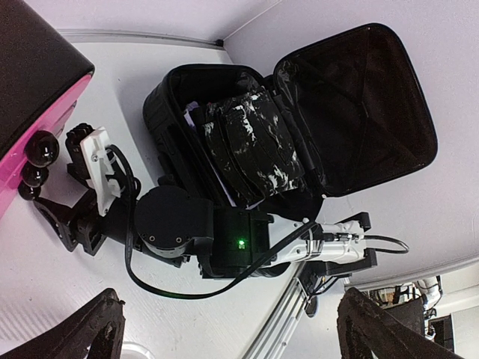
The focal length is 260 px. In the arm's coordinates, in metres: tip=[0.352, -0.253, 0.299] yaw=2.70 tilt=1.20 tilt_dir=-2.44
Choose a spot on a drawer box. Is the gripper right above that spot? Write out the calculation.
Drawer box: pixel (37, 67)
Spot straight below the gripper: (70, 297)
Gap right in the picture ≈ -0.126 m
Gap up in the picture ≈ 0.150 m
Picture right, in the arm's axes = (cos(yaw), sin(yaw)) = (cos(2.70), sin(2.70)) = (-0.904, 0.427)
Picture up, in the arm's axes = (-sin(yaw), cos(yaw)) = (-0.427, -0.904)
Move = gap right × picture right + gap up × picture up = -0.126 × (-0.904, 0.427) + 0.150 × (-0.427, -0.904) = (0.050, -0.189) m
Goal = tip + move = (0.352, -0.253) + (0.050, -0.189) = (0.402, -0.442) m
Distance to move = √(0.050² + (-0.189)²) = 0.196 m
Lined up (within 0.02 m)? 0.196 ≥ 0.02, so no
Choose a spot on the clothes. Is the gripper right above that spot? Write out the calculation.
Clothes: pixel (251, 142)
Spot straight below the gripper: (70, 297)
Gap right in the picture ≈ 0.223 m
Gap up in the picture ≈ 0.311 m
Picture right, in the arm's axes = (cos(yaw), sin(yaw)) = (cos(2.70), sin(2.70)) = (-0.904, 0.427)
Picture up, in the arm's axes = (-sin(yaw), cos(yaw)) = (-0.427, -0.904)
Move = gap right × picture right + gap up × picture up = 0.223 × (-0.904, 0.427) + 0.311 × (-0.427, -0.904) = (-0.334, -0.186) m
Goal = tip + move = (0.352, -0.253) + (-0.334, -0.186) = (0.018, -0.439) m
Distance to move = √((-0.334)² + (-0.186)²) = 0.382 m
Lined up (within 0.02 m)? 0.382 ≥ 0.02, so no
